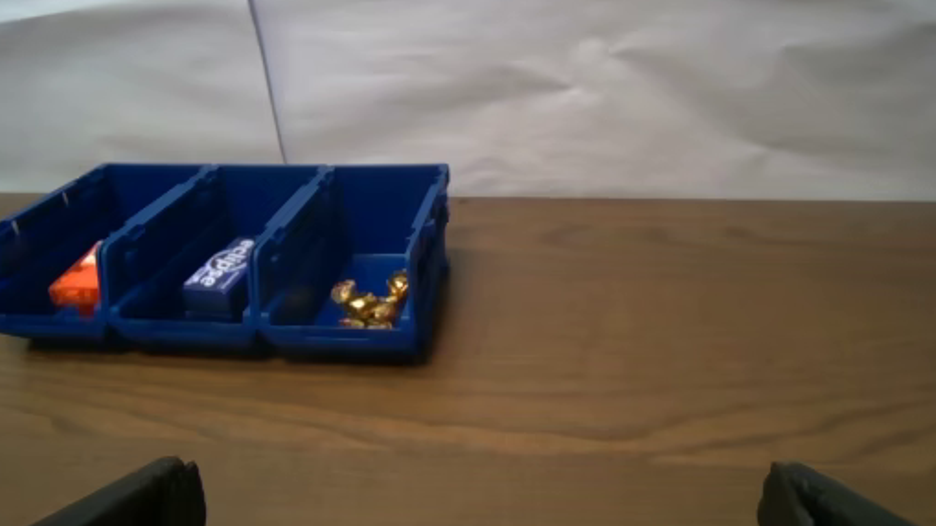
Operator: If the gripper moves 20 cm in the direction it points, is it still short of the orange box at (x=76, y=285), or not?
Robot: yes
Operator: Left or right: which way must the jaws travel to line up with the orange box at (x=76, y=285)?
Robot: left
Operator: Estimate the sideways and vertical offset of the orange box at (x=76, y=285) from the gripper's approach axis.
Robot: left 28.3 cm, down 12.1 cm
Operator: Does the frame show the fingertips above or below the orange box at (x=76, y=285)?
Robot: below
